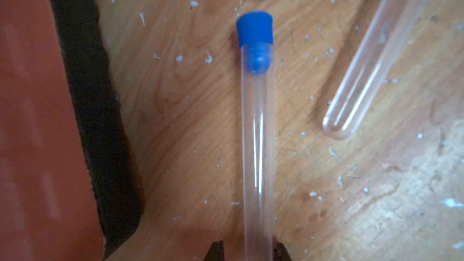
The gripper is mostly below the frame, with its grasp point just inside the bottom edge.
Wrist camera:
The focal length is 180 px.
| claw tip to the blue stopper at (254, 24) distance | 4.1 inches. |
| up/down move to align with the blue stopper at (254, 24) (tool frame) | Up by 3.9 inches. |
